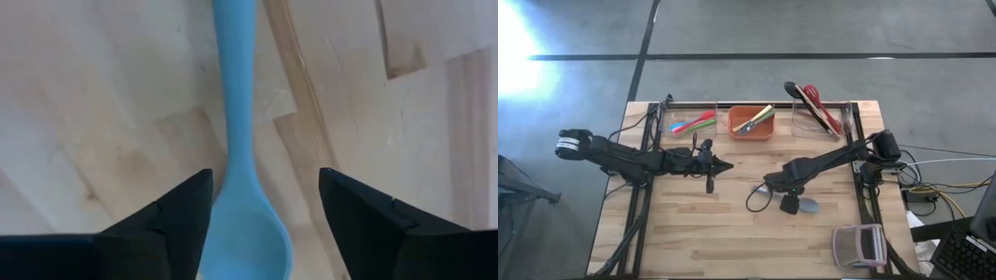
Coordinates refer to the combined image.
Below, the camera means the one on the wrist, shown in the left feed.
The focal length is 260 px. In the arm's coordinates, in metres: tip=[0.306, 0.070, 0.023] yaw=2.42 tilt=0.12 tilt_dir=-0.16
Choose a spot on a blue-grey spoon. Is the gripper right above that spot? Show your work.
Blue-grey spoon: pixel (237, 156)
Spot straight below the gripper: (273, 151)
Offset right in the picture ≈ -0.018 m
Offset up in the picture ≈ 0.001 m
Picture right, in the arm's axes = (cos(yaw), sin(yaw)) = (cos(2.42), sin(2.42)) = (-0.751, 0.661)
Picture up, in the arm's axes = (-sin(yaw), cos(yaw)) = (-0.661, -0.751)
Move = offset right × picture right + offset up × picture up = -0.018 × (-0.751, 0.661) + 0.001 × (-0.661, -0.751) = (0.013, -0.013) m
New position = tip + move = (0.306, 0.070) + (0.013, -0.013) = (0.319, 0.057) m
Distance to move = √(0.013² + (-0.013)²) = 0.018 m
Lined up (within 0.02 m)? 0.018 < 0.02, so yes
